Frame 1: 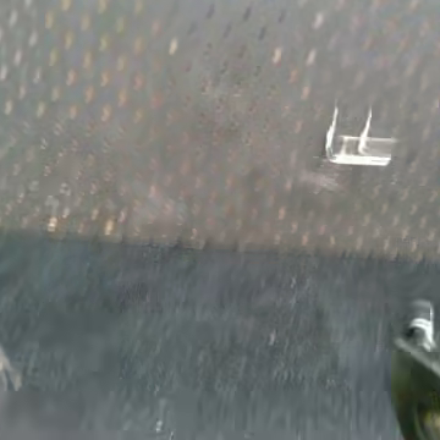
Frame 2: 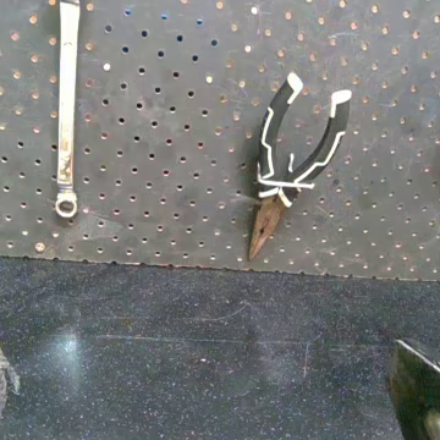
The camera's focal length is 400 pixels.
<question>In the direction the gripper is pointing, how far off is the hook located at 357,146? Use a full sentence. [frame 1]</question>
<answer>Counting only the direction the gripper points, the hook located at 357,146 is ahead of the jaw tips by 25.6cm.</answer>
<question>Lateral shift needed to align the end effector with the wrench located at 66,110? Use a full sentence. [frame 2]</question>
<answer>The TCP must translate sideways to align with the wrench located at 66,110, by 10.6cm to the left.</answer>
